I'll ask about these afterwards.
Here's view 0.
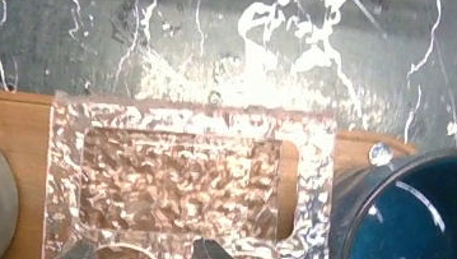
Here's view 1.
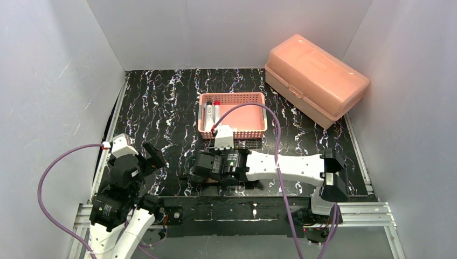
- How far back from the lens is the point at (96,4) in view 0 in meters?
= 0.301
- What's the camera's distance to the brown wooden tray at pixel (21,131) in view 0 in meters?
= 0.264
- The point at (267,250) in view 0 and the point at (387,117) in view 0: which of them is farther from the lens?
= point at (387,117) in view 0
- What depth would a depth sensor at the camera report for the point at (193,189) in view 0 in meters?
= 0.194
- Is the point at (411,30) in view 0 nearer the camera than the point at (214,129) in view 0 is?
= no
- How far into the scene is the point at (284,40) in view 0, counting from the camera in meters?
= 0.315
